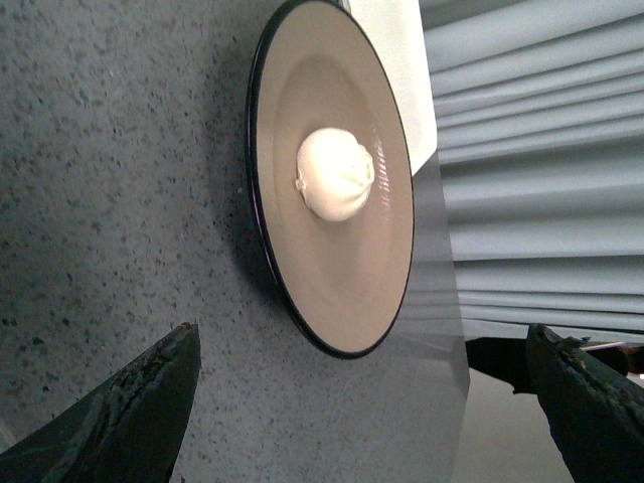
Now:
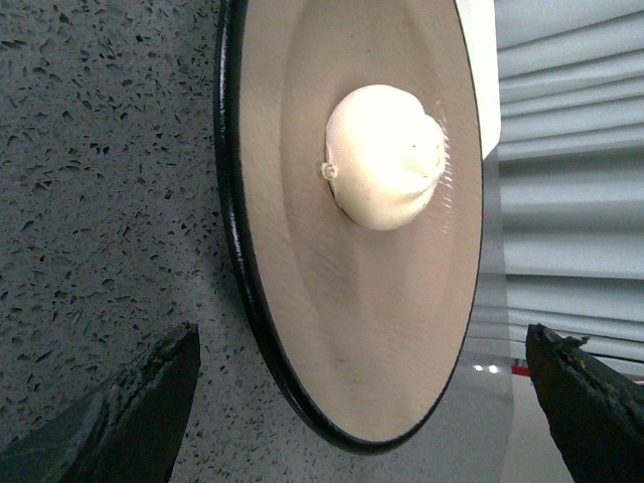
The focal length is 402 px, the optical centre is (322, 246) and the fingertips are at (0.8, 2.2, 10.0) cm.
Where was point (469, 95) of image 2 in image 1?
[396, 122]
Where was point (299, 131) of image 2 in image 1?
[281, 161]
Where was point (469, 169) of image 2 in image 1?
[401, 177]
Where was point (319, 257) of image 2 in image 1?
[297, 239]
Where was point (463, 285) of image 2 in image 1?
[401, 260]
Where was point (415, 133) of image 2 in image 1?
[352, 159]
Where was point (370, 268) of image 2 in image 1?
[331, 247]
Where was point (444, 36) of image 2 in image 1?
[374, 85]
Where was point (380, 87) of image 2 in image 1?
[328, 129]
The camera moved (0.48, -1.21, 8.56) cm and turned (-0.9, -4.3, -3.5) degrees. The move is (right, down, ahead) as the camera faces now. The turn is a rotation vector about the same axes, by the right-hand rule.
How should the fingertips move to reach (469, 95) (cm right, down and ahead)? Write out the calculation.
Match in image 1: (396, 122)
Lens distortion: small
With the camera's turn undone = (396, 122) rotated by (0.9, 4.3, 3.5) degrees = (436, 119)
Disparity in x = 436 - 469 = -33 px
Pixels from centre = 436 - 322 = 114 px
Depth = (focal length × move right - pixels from centre × move ahead) / disparity = (402 × 0.48 - 114 × 8.56) / (-33) = (192.96 - 975.84) / (-33) = -782.88 / (-33) = 23.7 cm
Right of the camera = (x - centre x) × depth / focal length = (469 - 322) × 23.7 / 402 = 8.7 cm
Down from the camera = (y - centre y) × depth / focal length = (95 - 246) × 23.7 / 402 = -8.9 cm
Offset = (right, down, depth) - fingertips = (8.7, -8.9, 23.7) - (0.8, 2.2, 10.0) = (7.9, -11.1, 13.7) cm
Would the fingertips close on that exact spot? no
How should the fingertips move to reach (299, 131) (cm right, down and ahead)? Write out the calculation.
Match in image 1: (281, 161)
Lens distortion: small
With the camera's turn undone = (281, 161) rotated by (0.9, 4.3, 3.5) degrees = (317, 153)
Disparity in y = 153 - 131 = 22 px
Pixels from centre = 153 - 246 = -93 px
Depth = (focal length × move down - pixels from centre × move ahead) / disparity = (402 × (-1.21) - (-93) × 8.56) / 22 = (-486.42 - (-796.08)) / 22 = 309.66 / 22 = 14.1 cm
Right of the camera = (x - centre x) × depth / focal length = (299 - 322) × 14.1 / 402 = -0.8 cm
Down from the camera = (y - centre y) × depth / focal length = (131 - 246) × 14.1 / 402 = -4.0 cm
Offset = (right, down, depth) - fingertips = (-0.8, -4.0, 14.1) - (0.8, 2.2, 10.0) = (-1.6, -6.2, 4.1) cm
Would the fingertips close on that exact spot? no
